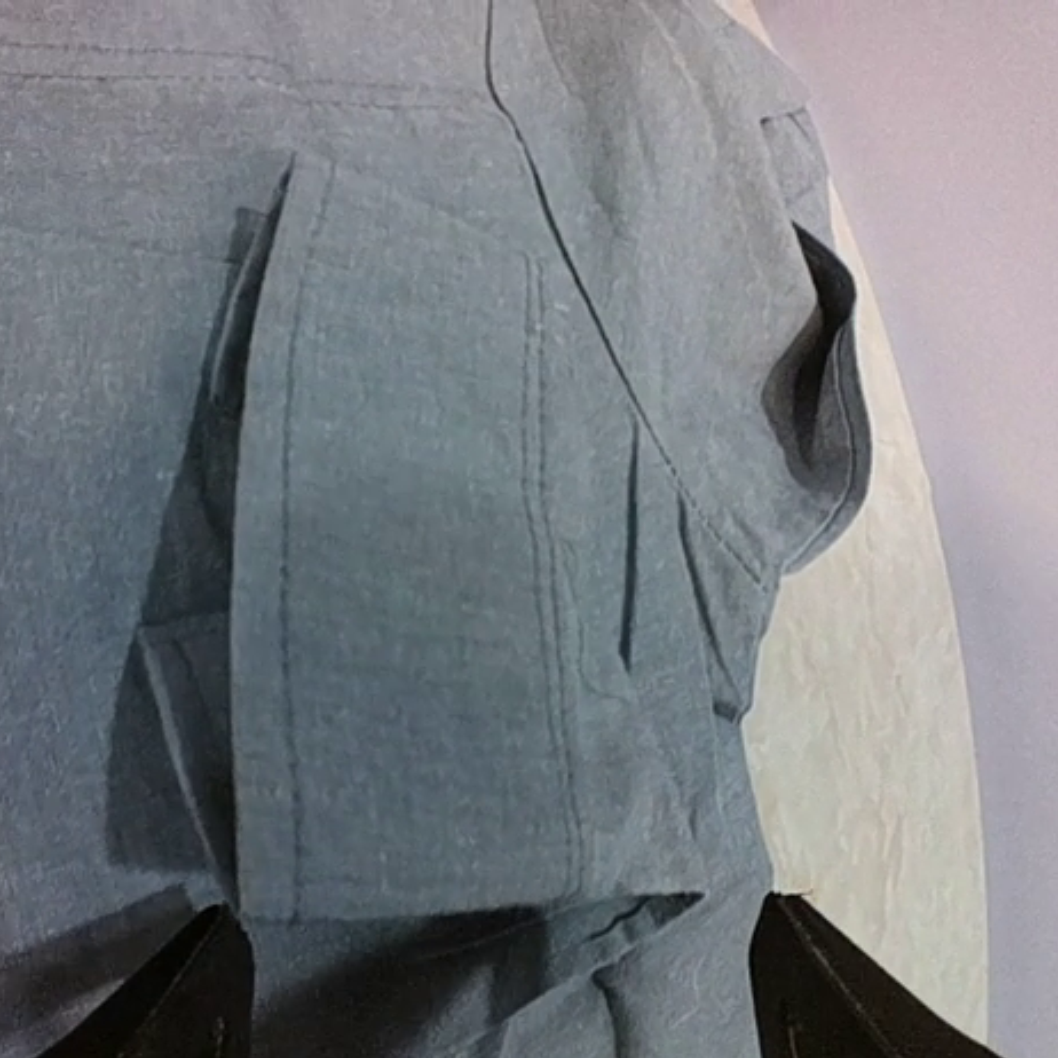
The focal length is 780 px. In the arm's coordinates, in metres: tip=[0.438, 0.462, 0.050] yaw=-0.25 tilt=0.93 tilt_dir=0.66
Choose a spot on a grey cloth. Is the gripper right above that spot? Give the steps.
Grey cloth: at (314, 422)
Spot straight below the gripper: (381, 912)
Error right in the picture ≈ -0.023 m
Error up in the picture ≈ 0.070 m
Picture right, in the arm's axes = (cos(yaw), sin(yaw)) = (cos(-0.25), sin(-0.25)) = (0.969, -0.247)
Picture up, in the arm's axes = (-sin(yaw), cos(yaw)) = (0.247, 0.969)
Move = error right · picture right + error up · picture up = -0.023 · (0.969, -0.247) + 0.070 · (0.247, 0.969) = (-0.005, 0.074) m
New position = tip + move = (0.438, 0.462) + (-0.005, 0.074) = (0.433, 0.536) m
Length of the move = √((-0.005)² + 0.074²) = 0.074 m
Lined up (within 0.02 m)? 0.074 ≥ 0.02, so no
